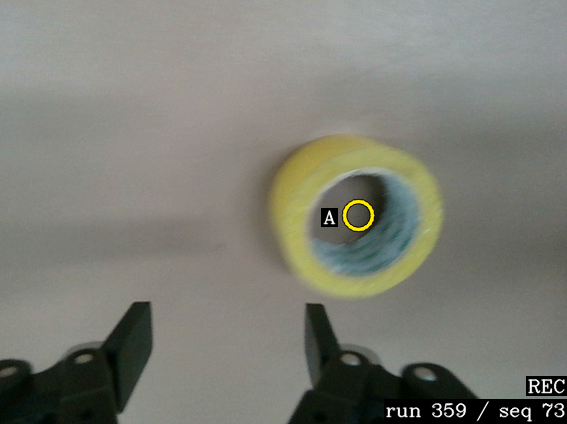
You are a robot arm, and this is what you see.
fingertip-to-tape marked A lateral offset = 0.094 m to the right.
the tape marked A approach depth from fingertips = 0.142 m.
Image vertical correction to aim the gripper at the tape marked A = Up.
